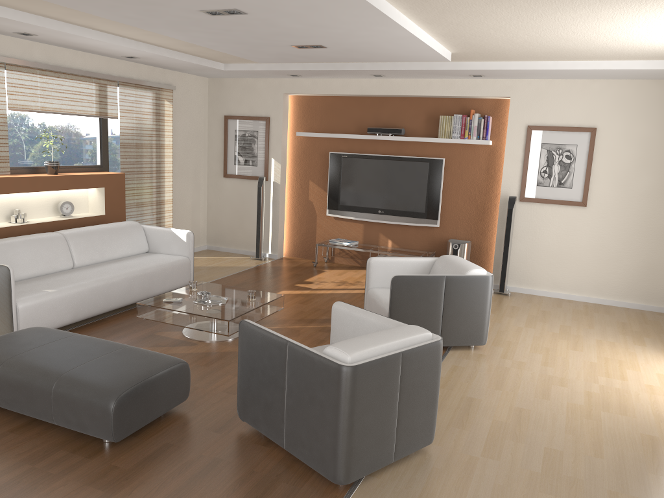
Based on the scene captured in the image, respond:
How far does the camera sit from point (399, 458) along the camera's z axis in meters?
3.02

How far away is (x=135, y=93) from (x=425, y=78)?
3.54 m

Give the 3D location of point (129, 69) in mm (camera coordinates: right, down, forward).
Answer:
(-2417, -2146, 6859)

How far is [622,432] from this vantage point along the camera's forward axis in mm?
3560

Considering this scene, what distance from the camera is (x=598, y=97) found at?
6365mm

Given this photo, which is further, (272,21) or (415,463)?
(272,21)

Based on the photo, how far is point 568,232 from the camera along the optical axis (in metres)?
6.69

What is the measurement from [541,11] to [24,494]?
13.3 ft

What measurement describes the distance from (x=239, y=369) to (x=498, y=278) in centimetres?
457

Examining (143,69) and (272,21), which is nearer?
(272,21)

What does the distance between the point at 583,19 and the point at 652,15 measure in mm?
415

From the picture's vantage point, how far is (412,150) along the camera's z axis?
7525 millimetres

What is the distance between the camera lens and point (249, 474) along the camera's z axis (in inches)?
115

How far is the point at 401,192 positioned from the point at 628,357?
353cm

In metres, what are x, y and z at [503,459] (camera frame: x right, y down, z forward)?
(0.95, 1.16, 3.18)

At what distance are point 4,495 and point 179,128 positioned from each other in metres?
5.90

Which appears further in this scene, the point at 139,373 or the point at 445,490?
the point at 139,373

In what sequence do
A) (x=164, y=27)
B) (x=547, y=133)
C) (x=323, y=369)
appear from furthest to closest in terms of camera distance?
(x=547, y=133)
(x=164, y=27)
(x=323, y=369)

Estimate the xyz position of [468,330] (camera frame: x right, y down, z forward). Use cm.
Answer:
(114, 68, 481)

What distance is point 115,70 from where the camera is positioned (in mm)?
6667

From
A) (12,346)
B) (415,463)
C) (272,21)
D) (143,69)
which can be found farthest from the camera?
(143,69)

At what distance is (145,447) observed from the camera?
3.12 meters

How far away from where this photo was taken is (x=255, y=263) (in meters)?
7.88
